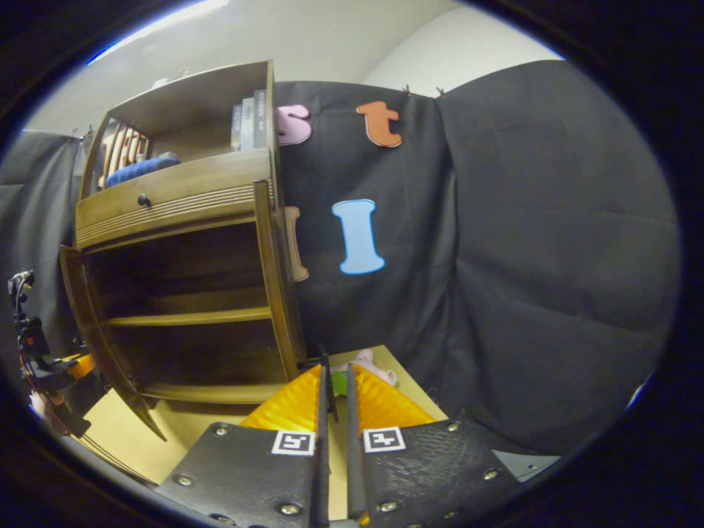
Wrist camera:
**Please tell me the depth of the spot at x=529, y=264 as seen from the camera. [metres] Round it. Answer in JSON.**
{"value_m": 0.61}

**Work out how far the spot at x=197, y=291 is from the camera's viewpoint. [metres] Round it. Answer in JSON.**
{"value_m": 0.67}

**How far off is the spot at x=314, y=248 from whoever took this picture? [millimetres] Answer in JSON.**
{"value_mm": 838}

